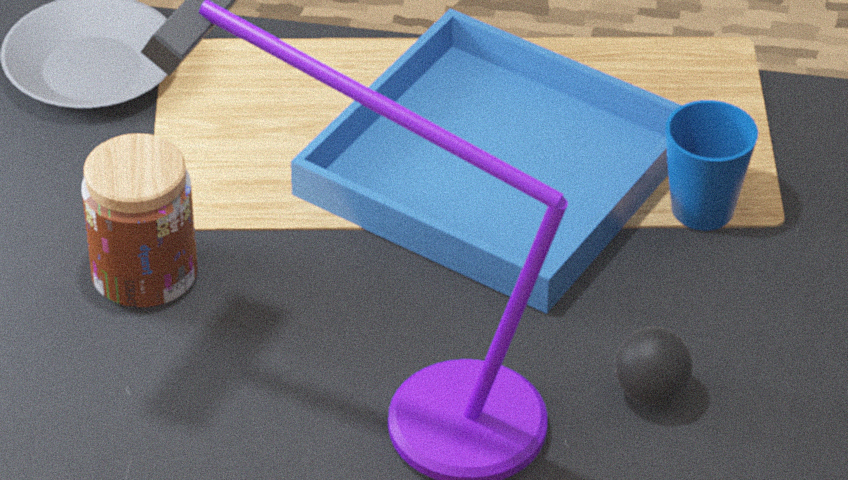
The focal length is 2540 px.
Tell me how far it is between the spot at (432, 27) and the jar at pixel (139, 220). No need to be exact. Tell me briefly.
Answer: Somewhere around 37 cm.
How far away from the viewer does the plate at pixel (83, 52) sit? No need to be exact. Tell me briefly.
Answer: Maybe 213 cm.
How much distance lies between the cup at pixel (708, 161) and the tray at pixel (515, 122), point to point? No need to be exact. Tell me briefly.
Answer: About 21 cm, straight-line.
